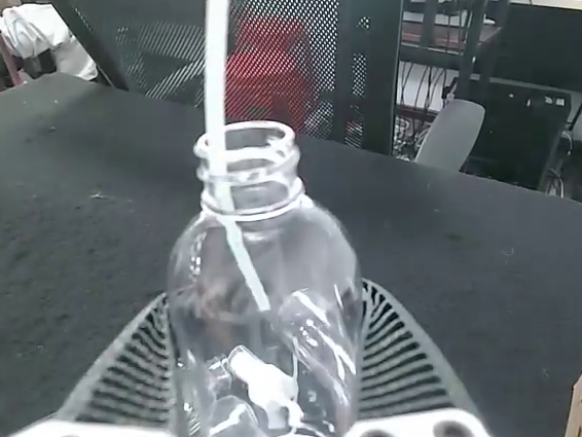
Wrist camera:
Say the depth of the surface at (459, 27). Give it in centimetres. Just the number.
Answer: 119.5
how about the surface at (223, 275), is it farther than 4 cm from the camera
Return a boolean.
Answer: True
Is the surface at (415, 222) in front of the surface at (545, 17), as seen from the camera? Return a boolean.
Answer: True
